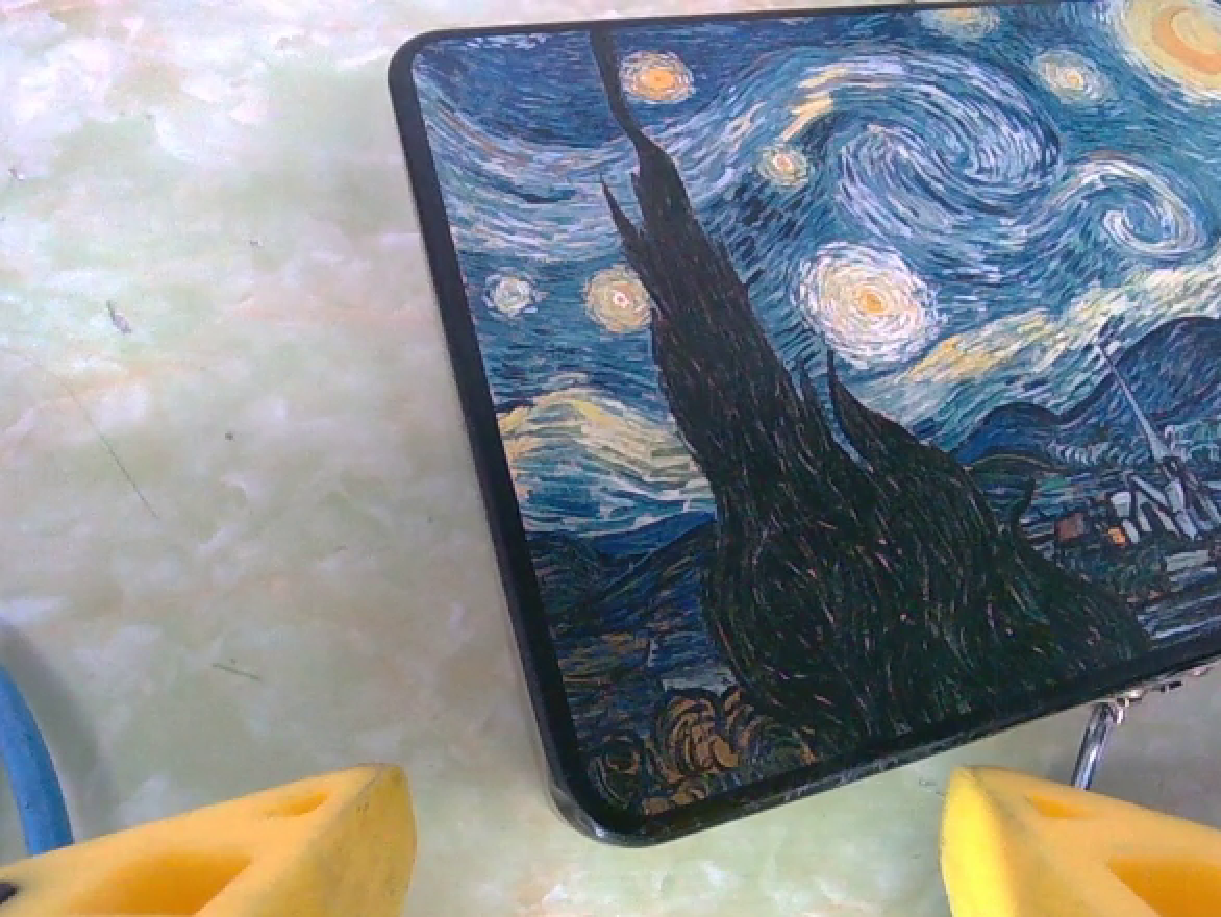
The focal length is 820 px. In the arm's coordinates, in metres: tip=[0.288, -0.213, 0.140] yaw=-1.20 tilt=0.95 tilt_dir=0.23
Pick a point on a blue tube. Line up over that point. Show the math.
Blue tube: pixel (34, 782)
Where the gripper would land: (627, 786)
Offset right in the picture ≈ -0.121 m
Offset up in the picture ≈ 0.002 m
Picture right, in the arm's axes = (cos(yaw), sin(yaw)) = (cos(-1.20), sin(-1.20)) = (0.362, -0.932)
Picture up, in the arm's axes = (-sin(yaw), cos(yaw)) = (0.932, 0.362)
Move = offset right * picture right + offset up * picture up = -0.121 * (0.362, -0.932) + 0.002 * (0.932, 0.362) = (-0.042, 0.113) m
Target = tip + move = (0.288, -0.213) + (-0.042, 0.113) = (0.246, -0.100) m
Distance to move = sqrt((-0.042)^2 + 0.113^2) = 0.121 m
Already lined up (within 0.02 m)? 0.121 >= 0.02, so no
